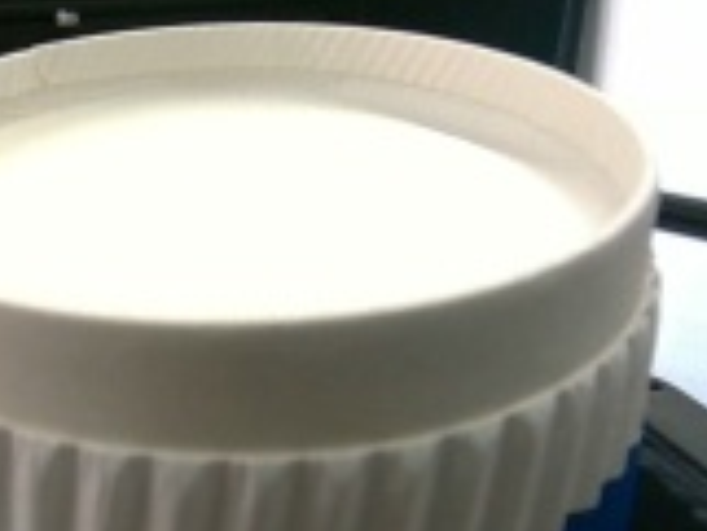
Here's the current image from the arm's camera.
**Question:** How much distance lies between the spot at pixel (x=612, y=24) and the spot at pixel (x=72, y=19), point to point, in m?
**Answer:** 0.902 m

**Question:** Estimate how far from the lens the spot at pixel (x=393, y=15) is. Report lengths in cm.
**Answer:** 168.8 cm

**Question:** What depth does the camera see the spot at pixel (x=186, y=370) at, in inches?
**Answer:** 2.0 in

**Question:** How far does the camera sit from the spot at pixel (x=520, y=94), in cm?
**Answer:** 8.7 cm

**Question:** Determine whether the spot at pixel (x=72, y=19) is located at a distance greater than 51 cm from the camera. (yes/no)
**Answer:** yes

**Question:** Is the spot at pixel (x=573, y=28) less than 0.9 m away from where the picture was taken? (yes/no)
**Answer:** no

